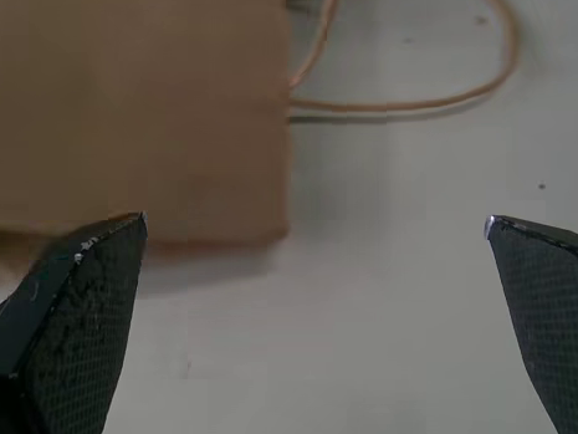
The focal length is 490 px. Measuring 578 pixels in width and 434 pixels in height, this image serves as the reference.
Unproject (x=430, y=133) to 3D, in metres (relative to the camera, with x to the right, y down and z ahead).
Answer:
(0.052, -0.031, 0.182)

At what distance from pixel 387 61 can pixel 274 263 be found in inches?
3.87

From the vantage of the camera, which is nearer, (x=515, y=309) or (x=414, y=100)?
(x=515, y=309)

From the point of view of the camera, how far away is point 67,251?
72 millimetres

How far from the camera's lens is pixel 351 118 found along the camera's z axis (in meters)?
0.189

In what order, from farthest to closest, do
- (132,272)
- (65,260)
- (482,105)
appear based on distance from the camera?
(482,105), (132,272), (65,260)

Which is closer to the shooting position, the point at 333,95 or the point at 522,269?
the point at 522,269

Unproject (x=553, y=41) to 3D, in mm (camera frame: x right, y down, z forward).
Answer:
(106, -70, 197)

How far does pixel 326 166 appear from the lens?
180 mm

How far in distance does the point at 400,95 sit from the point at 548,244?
122mm

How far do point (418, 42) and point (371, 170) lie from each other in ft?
0.220

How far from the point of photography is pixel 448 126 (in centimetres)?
18.3

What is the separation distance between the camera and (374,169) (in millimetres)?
177

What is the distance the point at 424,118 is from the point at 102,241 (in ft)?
0.462

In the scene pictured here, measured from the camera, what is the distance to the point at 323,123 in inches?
7.43

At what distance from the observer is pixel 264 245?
0.546 feet

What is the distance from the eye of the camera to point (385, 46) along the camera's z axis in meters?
0.204

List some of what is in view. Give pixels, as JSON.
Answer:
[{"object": "bag", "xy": [107, 88]}]
